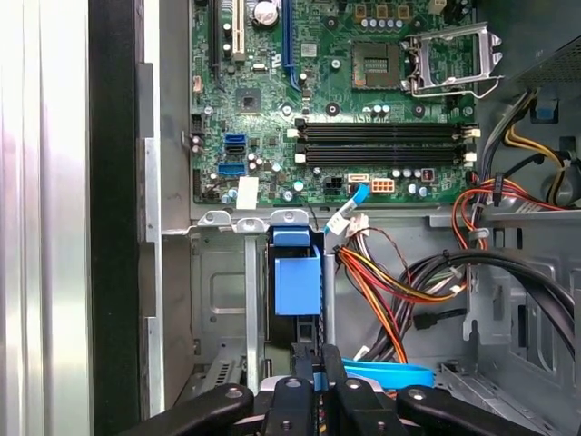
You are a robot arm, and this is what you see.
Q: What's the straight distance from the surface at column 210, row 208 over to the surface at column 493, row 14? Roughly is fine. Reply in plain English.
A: Straight line: 285 millimeters.
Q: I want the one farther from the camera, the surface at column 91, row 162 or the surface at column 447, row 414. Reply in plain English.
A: I think the surface at column 91, row 162.
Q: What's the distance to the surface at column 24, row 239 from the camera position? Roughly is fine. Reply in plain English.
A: Its depth is about 314 millimeters.
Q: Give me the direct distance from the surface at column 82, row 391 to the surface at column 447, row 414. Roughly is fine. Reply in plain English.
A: 331 millimeters
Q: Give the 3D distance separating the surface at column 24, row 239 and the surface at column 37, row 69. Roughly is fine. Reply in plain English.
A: About 150 millimeters, straight-line.
